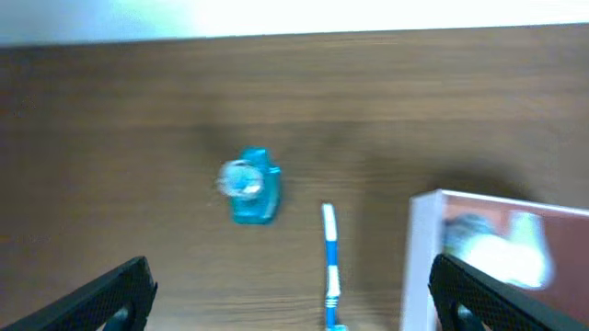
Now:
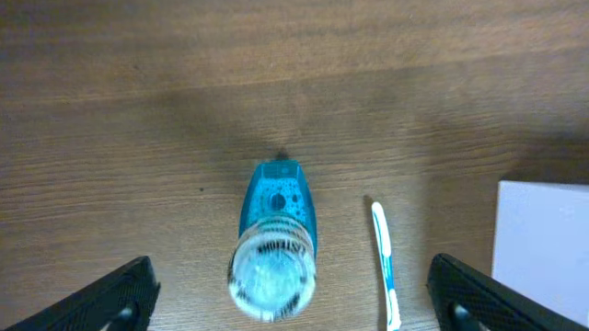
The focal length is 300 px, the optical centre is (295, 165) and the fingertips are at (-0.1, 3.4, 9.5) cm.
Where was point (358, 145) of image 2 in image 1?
[319, 167]
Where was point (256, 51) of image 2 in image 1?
[261, 105]
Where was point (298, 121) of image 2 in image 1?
[281, 149]
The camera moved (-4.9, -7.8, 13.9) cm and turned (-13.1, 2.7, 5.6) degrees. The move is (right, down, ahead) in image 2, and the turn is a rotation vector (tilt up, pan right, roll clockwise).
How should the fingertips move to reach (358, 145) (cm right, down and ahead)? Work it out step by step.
In image 1: (319, 167)
Lens distortion: small
With the camera's turn undone = (319, 167) rotated by (13.1, -2.7, -5.6) degrees = (302, 96)
Disparity in x = 302 − 358 = -56 px
Pixels from centre = 302 − 295 = 7 px
Depth = (focal length × move right − pixels from centre × move ahead) ÷ disparity = (300 × (-4.9) − 7 × 13.9) ÷ (-56) = (-1470 − 97.3) ÷ (-56) = -1567.3 ÷ (-56) = 28.0 cm
Right of the camera = (x − centre x) × depth ÷ focal length = (358 − 295) × 28.0 ÷ 300 = 5.9 cm
Down from the camera = (y − centre y) × depth ÷ focal length = (145 − 165) × 28.0 ÷ 300 = -1.9 cm
From the fingertips = (right, down, depth) − fingertips = (5.9, -1.9, 28.0) − (-0.1, 3.4, 9.5) = (6.0, -5.3, 18.5) cm
Between the fingers? no
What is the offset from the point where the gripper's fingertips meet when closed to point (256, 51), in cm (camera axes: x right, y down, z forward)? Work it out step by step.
In image 1: (261, 105)
Lens distortion: small
With the camera's turn undone = (261, 105) rotated by (13.1, -2.7, -5.6) degrees = (234, 33)
Disparity in x = 234 − 256 = -22 px
Pixels from centre = 234 − 295 = -61 px
Depth = (focal length × move right − pixels from centre × move ahead) ÷ disparity = (300 × (-4.9) − (-61) × 13.9) ÷ (-22) = (-1470 − (-847.9)) ÷ (-22) = -622.1 ÷ (-22) = 28.3 cm
Right of the camera = (x − centre x) × depth ÷ focal length = (256 − 295) × 28.3 ÷ 300 = -3.7 cm
Down from the camera = (y − centre y) × depth ÷ focal length = (51 − 165) × 28.3 ÷ 300 = -10.8 cm
From the fingertips = (right, down, depth) − fingertips = (-3.7, -10.8, 28.3) − (-0.1, 3.4, 9.5) = (-3.6, -14.2, 18.8) cm
Between the fingers? no
